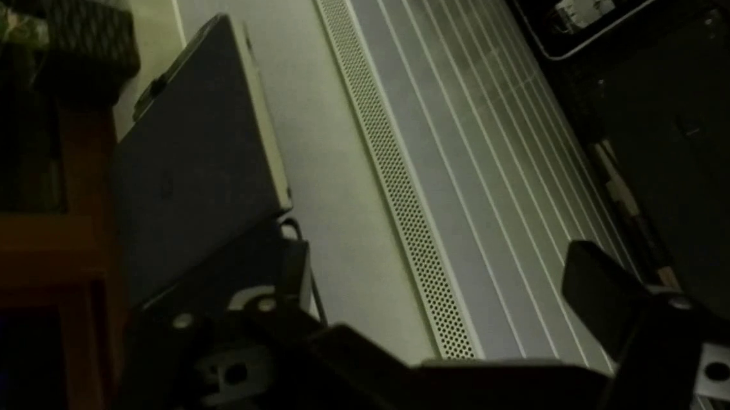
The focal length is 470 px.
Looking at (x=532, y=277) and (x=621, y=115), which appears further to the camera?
(x=621, y=115)

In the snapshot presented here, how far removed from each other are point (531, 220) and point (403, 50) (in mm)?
281

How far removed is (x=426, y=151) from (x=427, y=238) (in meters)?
0.10

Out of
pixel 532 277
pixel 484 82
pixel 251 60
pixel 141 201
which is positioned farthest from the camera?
pixel 484 82

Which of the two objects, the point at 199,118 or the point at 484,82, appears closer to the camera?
the point at 199,118

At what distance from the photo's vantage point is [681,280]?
733 millimetres

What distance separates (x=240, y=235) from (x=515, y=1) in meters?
1.27

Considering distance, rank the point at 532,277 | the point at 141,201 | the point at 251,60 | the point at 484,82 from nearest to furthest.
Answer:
the point at 251,60 < the point at 141,201 < the point at 532,277 < the point at 484,82

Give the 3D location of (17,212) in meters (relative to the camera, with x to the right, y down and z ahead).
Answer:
(-0.306, 0.006, 0.407)

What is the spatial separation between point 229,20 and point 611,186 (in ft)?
3.26

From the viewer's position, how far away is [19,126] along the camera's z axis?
44.9 centimetres

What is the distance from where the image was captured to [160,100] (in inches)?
14.44

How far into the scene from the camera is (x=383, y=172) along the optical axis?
0.48m

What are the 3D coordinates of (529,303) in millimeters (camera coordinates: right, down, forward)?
(179, 107, 518)

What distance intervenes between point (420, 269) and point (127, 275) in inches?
10.10

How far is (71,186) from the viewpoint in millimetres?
412

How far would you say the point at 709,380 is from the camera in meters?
0.12

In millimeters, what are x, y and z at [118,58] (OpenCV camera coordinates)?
(-215, -128, 408)

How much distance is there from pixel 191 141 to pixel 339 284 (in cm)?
16.1

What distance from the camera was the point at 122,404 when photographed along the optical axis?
81 millimetres

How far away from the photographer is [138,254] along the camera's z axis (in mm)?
382

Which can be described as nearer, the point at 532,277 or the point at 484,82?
the point at 532,277

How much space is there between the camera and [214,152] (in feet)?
1.03
